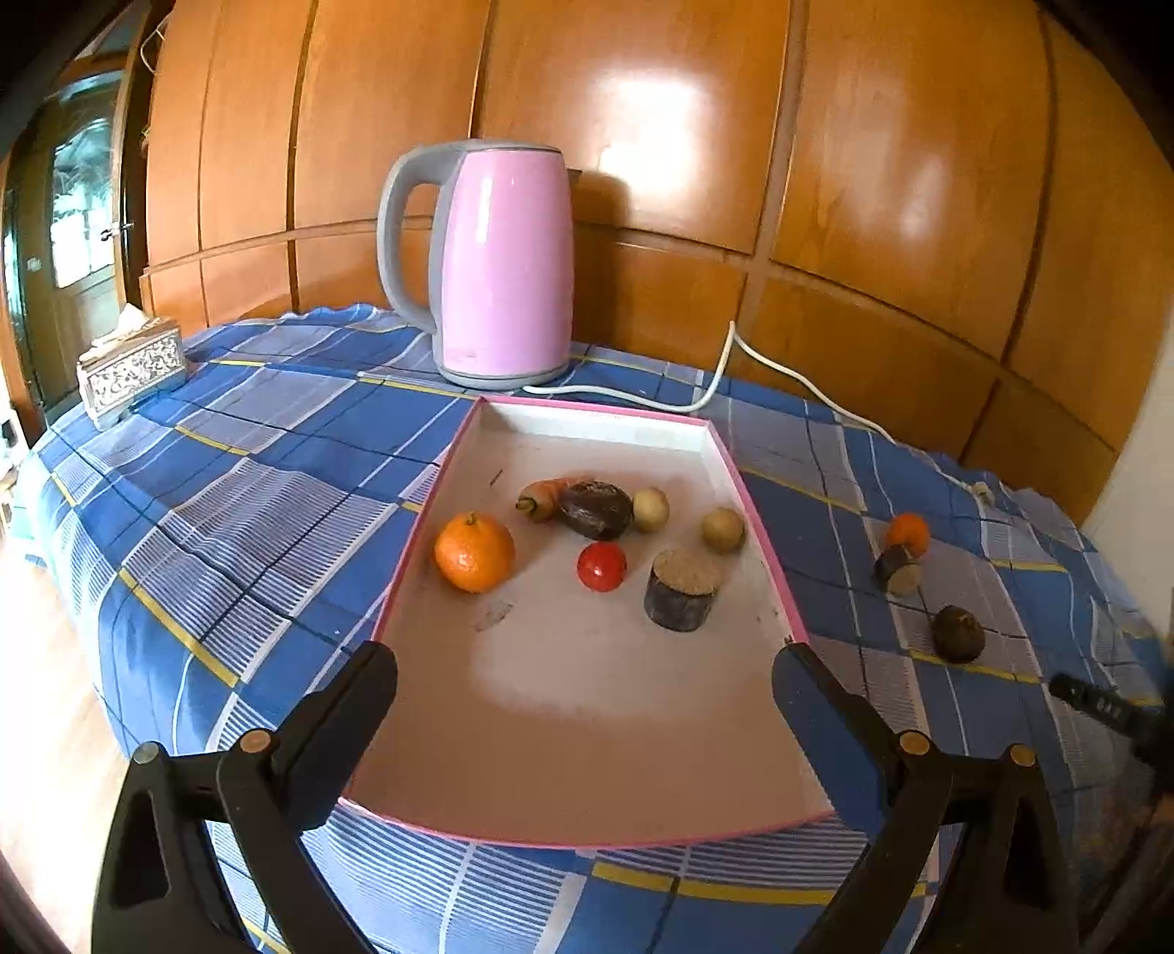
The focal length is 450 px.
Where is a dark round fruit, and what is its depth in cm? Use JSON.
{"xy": [958, 633], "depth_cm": 20.7}
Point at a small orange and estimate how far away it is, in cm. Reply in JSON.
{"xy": [908, 533], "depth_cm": 27.7}
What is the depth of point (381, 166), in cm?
46.0
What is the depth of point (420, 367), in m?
0.437
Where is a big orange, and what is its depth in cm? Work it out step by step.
Position in the image: (474, 551)
Endpoints: (445, 523), (503, 581)
Apparent size = sqrt((503 - 445)^2 + (581 - 523)^2) = 82 px
Real size: about 3.8 cm
Depth = focal length * real size / apparent size = 450 * 3.8 / 82 = 20.9 cm
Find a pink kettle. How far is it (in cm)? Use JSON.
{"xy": [503, 265], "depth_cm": 34.1}
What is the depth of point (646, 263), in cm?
47.4
